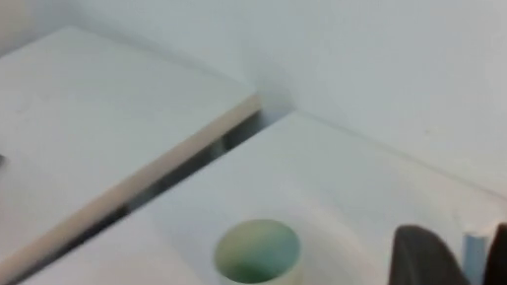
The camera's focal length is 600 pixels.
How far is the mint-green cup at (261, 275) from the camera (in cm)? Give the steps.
Physical span ≈ 7.0 cm
Opposite edges: (220, 275), (301, 275)
Apparent span = 301 - 220 = 81 px
Depth = focal length * physical span / apparent span = 600 * 7.0 / 81 = 51.9 cm
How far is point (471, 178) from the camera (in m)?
0.660
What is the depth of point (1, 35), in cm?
142.6
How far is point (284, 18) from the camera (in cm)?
78.5
